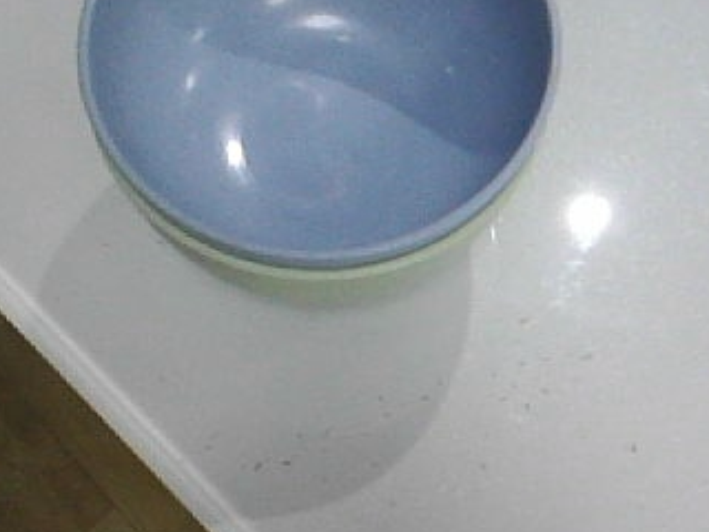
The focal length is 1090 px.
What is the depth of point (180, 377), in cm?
34.3
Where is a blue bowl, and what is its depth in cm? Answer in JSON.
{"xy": [315, 49], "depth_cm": 36.3}
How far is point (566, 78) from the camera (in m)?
0.389
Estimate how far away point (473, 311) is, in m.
0.353
